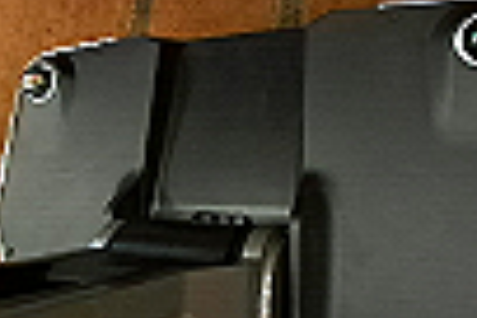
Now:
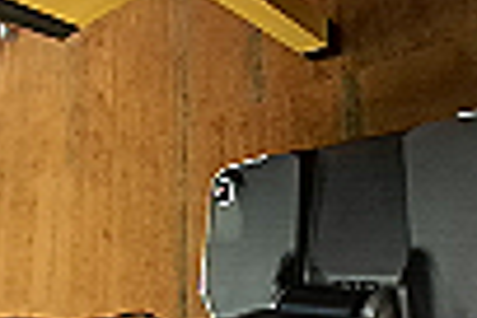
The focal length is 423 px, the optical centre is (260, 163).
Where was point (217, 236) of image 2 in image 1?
[23, 145]
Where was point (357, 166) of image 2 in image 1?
[239, 64]
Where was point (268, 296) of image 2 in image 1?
[96, 231]
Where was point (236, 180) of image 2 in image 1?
[62, 68]
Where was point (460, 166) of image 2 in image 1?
[380, 67]
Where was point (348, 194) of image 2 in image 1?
[223, 100]
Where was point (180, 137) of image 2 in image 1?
out of view
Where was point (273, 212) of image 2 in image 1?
[113, 117]
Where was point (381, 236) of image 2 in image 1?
[262, 156]
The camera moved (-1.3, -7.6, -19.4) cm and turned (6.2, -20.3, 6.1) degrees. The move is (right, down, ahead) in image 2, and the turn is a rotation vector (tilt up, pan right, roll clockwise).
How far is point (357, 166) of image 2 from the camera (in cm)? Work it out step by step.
In image 1: (239, 64)
Lens distortion: small
Corrected for the turn = (239, 64) rotated by (-6.2, 20.3, -6.1) degrees = (383, 103)
Disparity in y = 103 − 166 = -63 px
Pixels from centre = 103 − 163 = -60 px
Depth = (focal length × move down − pixels from centre × move ahead) ÷ disparity = (423 × (-7.6) − (-60) × (-19.4)) ÷ (-63) = (-3214.8 − 1164) ÷ (-63) = -4378.8 ÷ (-63) = 69.5 cm
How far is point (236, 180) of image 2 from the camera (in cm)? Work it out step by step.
In image 1: (62, 68)
Lens distortion: small
Corrected for the turn = (62, 68) rotated by (-6.2, 20.3, -6.1) degrees = (221, 134)
Disparity in y = 134 − 180 = -46 px
Pixels from centre = 134 − 163 = -29 px
Depth = (focal length × move down − pixels from centre × move ahead) ÷ disparity = (423 × (-7.6) − (-29) × (-19.4)) ÷ (-46) = (-3214.8 − 562.6) ÷ (-46) = -3777.4 ÷ (-46) = 82.1 cm
